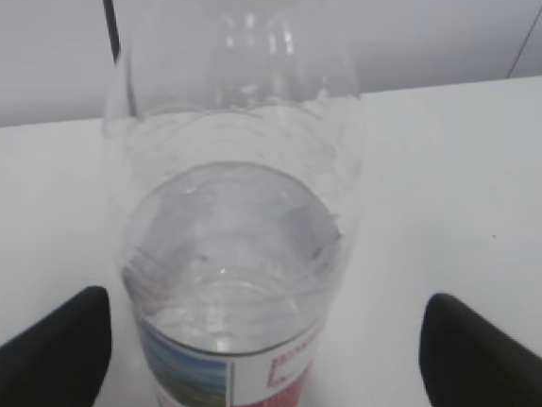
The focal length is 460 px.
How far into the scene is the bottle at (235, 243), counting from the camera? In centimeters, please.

28.9

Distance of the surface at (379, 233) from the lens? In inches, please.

12.0

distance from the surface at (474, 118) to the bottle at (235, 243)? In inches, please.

9.9

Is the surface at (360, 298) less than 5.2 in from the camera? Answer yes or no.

no

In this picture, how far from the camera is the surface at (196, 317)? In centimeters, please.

10.9

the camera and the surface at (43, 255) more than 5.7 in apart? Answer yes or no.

yes

